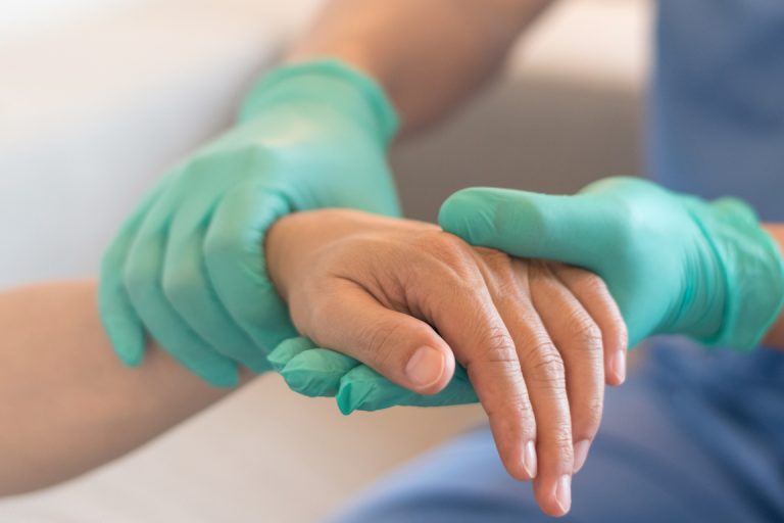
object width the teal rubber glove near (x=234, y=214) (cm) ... 9
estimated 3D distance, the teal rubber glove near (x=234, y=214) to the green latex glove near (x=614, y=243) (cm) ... 17
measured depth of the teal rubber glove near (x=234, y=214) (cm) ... 66
